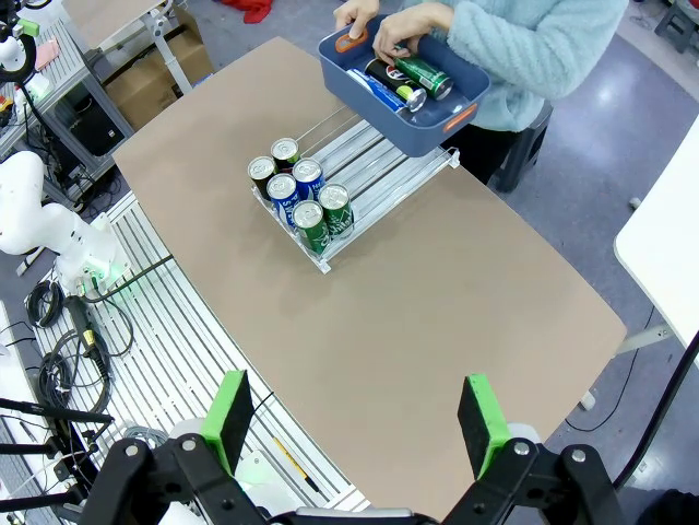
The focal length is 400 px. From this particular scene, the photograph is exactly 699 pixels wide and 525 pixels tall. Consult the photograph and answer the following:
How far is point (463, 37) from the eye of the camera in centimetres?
56.6

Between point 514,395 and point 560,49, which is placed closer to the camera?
point 560,49

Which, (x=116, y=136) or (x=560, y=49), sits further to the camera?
(x=116, y=136)

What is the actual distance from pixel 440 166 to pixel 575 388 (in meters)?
0.531

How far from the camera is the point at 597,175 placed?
1.773m

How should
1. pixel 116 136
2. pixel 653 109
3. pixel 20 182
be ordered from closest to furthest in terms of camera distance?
pixel 20 182 < pixel 116 136 < pixel 653 109

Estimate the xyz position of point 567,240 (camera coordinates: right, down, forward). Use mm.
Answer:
(1047, -154, 1675)

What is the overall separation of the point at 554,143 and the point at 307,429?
1.944 m

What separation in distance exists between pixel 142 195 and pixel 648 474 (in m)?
2.226

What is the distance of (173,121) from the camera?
3.047ft

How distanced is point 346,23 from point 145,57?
1747 millimetres

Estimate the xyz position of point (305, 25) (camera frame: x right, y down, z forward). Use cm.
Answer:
(-28.4, -163.6, 224.9)

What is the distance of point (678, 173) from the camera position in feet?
2.536

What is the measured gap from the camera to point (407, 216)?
0.777 m

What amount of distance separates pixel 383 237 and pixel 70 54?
185.8 cm

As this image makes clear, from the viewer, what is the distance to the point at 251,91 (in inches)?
36.83

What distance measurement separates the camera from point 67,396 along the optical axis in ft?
2.708

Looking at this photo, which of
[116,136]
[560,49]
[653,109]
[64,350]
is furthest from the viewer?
[653,109]

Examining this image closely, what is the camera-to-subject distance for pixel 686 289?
2.222 ft

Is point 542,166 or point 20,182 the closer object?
point 20,182

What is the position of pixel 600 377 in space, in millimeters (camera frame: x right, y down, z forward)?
(1104, 461, 1435)

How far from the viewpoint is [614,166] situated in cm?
178.5

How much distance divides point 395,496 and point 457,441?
0.474 feet
